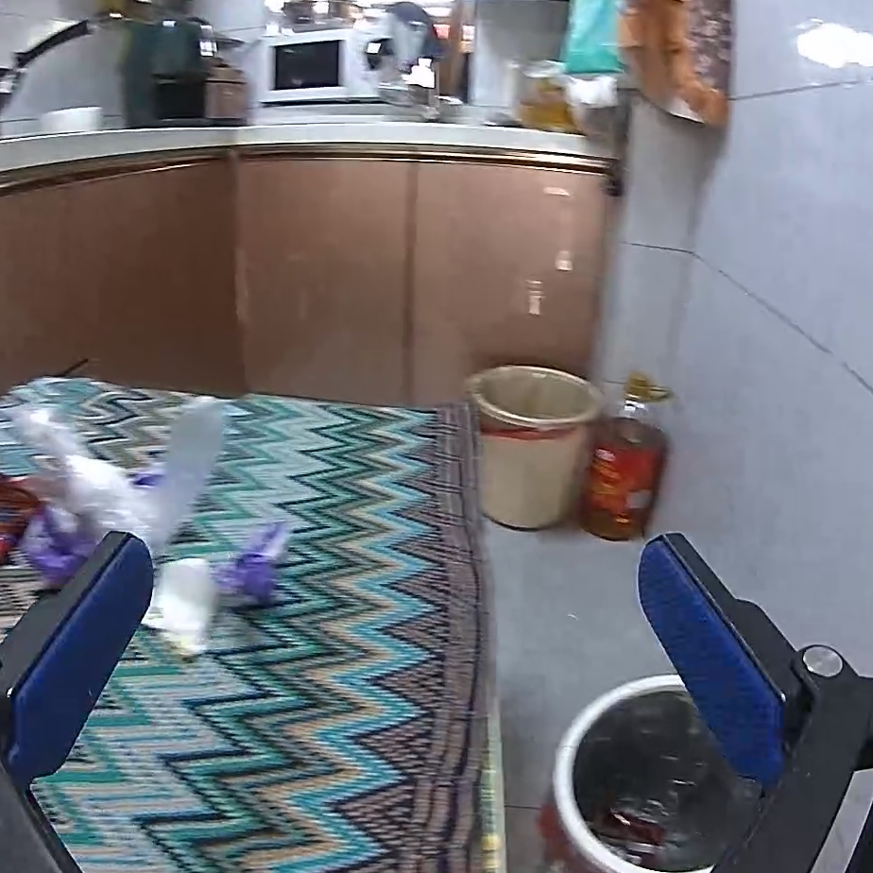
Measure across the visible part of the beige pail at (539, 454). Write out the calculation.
Physical span ≈ 35.6 cm
Edge pixels: (530, 367), (548, 527)
Span in the image = √((548 − 530)² + (527 − 367)²) = 161 px
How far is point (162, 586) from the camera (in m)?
0.361
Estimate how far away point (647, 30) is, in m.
0.828
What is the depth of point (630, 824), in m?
0.471
